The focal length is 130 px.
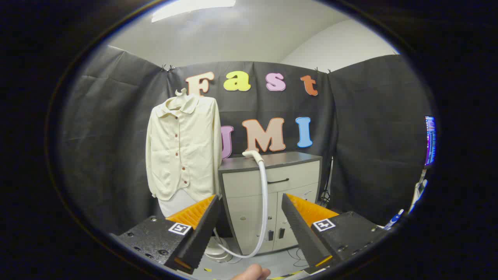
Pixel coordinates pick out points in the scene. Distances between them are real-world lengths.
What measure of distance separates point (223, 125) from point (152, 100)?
65.4 centimetres

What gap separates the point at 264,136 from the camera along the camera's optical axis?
3.331 ft

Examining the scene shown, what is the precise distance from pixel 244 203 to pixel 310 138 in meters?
0.87

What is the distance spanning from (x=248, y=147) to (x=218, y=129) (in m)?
0.44

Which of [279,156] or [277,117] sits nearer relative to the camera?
[279,156]

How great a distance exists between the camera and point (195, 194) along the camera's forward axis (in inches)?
20.29

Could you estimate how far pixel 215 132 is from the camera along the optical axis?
1.935 ft

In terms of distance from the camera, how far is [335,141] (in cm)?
112.6

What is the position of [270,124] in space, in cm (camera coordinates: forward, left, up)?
(101.6, -14.1, 19.1)

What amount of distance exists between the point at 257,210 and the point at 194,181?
0.36m

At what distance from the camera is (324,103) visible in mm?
1079

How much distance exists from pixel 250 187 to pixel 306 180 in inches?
11.83

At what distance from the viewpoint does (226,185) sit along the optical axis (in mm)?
534

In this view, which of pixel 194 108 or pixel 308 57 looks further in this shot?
pixel 308 57

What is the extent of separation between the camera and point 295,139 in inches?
42.15

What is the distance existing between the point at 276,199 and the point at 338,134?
3.366ft

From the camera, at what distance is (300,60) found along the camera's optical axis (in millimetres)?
1505

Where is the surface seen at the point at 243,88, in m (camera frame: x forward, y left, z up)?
(0.973, 0.080, 0.542)

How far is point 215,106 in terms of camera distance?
1.965 ft

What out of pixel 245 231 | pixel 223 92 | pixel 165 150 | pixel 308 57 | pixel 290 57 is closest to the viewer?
pixel 165 150

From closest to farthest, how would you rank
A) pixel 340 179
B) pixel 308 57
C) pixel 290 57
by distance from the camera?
pixel 340 179 < pixel 308 57 < pixel 290 57

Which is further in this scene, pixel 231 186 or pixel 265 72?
pixel 265 72

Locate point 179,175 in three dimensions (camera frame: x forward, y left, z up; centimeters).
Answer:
(51.6, 34.7, -16.5)
